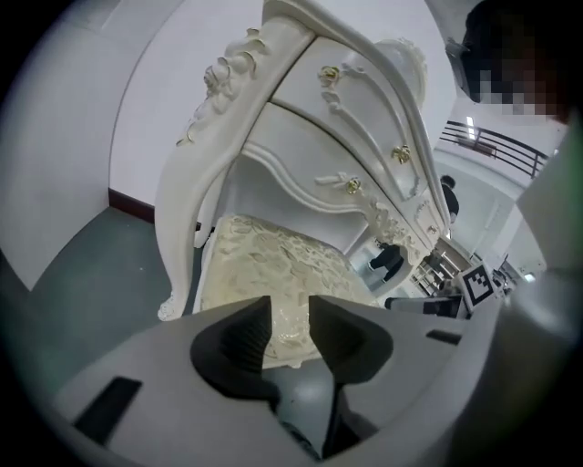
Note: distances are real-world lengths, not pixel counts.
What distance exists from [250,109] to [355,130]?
0.136 m

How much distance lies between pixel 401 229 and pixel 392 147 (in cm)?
26.4

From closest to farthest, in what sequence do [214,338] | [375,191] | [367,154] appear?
1. [214,338]
2. [367,154]
3. [375,191]

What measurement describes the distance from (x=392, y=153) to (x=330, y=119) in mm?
137

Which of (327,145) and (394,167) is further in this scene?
(394,167)

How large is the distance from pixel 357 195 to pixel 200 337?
25.9 centimetres

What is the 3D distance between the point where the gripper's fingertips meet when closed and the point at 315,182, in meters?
0.146

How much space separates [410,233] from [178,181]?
60.0 centimetres

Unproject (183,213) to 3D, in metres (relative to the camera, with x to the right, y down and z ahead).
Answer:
(-0.155, -0.026, 0.167)

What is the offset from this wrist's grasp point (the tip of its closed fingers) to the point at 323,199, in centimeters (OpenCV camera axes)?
(4.2, -10.4, 9.6)

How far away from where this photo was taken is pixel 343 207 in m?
0.232

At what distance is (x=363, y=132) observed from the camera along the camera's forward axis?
0.151 metres

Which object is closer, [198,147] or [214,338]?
[214,338]

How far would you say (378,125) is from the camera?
151 mm

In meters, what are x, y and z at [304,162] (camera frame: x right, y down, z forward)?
(0.017, -0.090, 0.167)

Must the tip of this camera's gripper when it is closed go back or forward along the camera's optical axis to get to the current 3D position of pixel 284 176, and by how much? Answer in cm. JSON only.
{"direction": "forward", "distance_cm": 6.2}

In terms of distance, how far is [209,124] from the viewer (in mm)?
124

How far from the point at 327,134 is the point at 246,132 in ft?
0.333

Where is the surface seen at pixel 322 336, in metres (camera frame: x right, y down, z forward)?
(0.022, 0.073, 0.081)

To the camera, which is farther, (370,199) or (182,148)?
(370,199)

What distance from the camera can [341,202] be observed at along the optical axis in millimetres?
222

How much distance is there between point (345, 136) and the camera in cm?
15.2

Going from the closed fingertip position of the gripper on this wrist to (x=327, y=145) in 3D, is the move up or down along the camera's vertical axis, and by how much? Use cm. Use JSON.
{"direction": "up", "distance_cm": 16.6}

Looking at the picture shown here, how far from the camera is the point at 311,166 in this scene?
171 millimetres

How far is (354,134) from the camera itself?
0.152 meters

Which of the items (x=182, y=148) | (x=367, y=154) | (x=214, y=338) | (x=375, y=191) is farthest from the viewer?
(x=375, y=191)

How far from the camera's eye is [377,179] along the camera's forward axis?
0.715 feet
